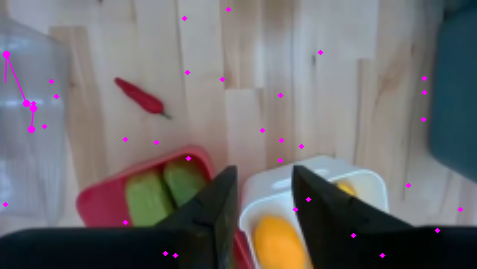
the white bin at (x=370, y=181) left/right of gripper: right
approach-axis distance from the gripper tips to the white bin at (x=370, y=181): 108 mm
